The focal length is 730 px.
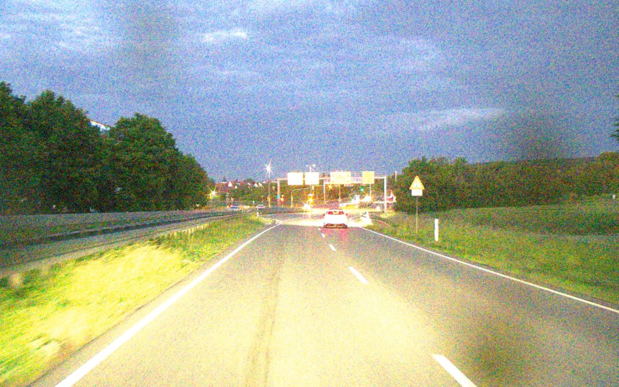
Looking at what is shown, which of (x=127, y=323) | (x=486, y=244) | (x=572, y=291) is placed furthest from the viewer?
(x=486, y=244)

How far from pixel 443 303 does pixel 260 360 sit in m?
5.30

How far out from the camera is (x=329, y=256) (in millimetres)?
23434

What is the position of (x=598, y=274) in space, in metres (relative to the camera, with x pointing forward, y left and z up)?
(17.50, -6.91, -1.83)

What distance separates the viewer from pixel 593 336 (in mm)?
9083

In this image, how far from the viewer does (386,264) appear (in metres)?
20.2

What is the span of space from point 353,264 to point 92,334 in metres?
12.2

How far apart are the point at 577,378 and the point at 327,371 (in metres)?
2.32

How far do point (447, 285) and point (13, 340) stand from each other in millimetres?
9553

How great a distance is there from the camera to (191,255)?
2175 cm

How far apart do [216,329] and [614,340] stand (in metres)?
4.84

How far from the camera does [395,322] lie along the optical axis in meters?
9.93

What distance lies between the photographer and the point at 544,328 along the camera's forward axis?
9579mm

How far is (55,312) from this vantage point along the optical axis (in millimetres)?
8741

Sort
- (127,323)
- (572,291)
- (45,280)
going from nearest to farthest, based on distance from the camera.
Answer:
(127,323), (45,280), (572,291)

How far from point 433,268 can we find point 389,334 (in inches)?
412

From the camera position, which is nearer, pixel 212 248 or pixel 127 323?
pixel 127 323

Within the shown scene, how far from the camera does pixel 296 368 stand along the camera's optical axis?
276 inches

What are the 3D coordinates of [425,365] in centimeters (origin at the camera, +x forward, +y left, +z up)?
(727, -116, -164)

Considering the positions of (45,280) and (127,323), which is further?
(45,280)

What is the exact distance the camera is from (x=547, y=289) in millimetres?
14545

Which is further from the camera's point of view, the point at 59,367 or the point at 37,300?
the point at 37,300

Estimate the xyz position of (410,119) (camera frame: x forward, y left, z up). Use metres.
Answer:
(42.09, -5.75, 4.06)
